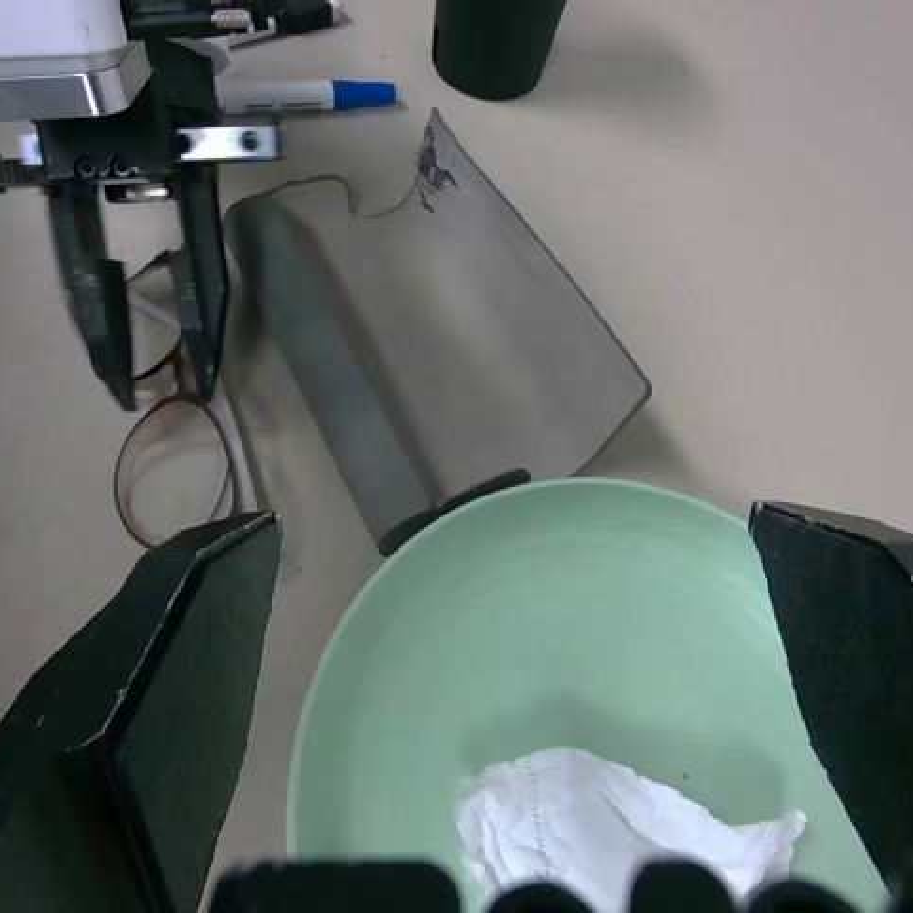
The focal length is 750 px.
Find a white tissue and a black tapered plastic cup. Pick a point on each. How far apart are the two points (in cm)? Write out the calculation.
White tissue: at (563, 816), depth ≈ 20.1 cm
Black tapered plastic cup: at (487, 42), depth ≈ 31.7 cm
Gap in the image plane ≈ 27.4 cm
Depth gap = 31.7 − 20.1 = 11.6 cm
Total distance = √(gap in the image plane² + depth gap²) = √(27.4² + 11.6²) = 29.8 cm
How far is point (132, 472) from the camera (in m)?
0.240
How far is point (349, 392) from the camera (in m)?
0.257
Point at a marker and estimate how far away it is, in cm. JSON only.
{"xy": [310, 99], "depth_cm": 31.4}
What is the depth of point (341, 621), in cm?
20.7
